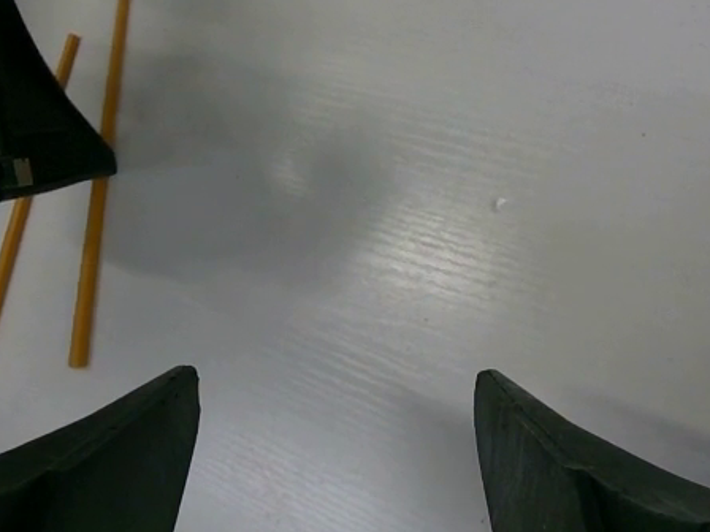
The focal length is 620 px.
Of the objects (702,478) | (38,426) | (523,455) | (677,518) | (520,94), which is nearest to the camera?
(677,518)

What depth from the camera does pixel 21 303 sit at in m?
0.320

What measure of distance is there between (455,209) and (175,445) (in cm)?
15.7

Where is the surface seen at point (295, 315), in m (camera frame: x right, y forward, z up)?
(-0.026, 0.269, -0.022)

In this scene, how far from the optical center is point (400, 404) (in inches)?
9.85

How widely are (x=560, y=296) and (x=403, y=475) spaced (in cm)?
9.4

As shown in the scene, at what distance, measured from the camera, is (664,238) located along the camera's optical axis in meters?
0.224

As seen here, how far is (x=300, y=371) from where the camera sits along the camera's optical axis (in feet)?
0.871

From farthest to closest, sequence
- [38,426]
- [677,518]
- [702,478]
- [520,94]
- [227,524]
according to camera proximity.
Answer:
[38,426], [227,524], [520,94], [702,478], [677,518]

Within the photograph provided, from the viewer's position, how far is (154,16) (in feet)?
1.004

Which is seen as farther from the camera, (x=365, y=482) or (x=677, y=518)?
(x=365, y=482)

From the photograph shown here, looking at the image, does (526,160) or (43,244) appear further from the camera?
(43,244)

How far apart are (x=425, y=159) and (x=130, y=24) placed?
0.167 meters

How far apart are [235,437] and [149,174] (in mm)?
130

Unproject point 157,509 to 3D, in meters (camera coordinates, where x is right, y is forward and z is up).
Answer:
(-0.038, 0.117, -0.047)

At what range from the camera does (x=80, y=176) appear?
0.280 meters

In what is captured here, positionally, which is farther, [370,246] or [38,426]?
[38,426]

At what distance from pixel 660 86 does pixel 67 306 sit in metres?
0.281

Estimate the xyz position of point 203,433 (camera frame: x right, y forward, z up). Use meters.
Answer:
(-0.069, 0.279, -0.076)

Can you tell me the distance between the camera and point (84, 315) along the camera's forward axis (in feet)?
0.997

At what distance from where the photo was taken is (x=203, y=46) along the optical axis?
11.64 inches

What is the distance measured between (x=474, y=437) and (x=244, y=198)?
14.3cm

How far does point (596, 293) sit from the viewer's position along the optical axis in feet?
0.754
